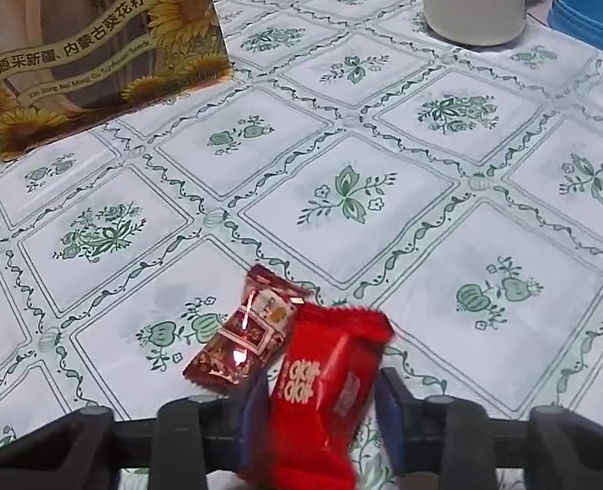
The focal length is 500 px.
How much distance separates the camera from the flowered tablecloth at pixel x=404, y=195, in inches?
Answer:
9.4 inches
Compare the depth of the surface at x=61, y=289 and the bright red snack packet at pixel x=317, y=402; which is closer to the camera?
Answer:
the bright red snack packet at pixel x=317, y=402
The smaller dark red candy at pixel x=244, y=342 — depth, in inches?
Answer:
7.0 inches
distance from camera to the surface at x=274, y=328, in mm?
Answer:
178 millimeters
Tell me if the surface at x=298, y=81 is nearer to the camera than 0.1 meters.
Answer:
no
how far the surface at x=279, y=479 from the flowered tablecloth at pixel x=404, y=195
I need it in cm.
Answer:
14.8 centimeters
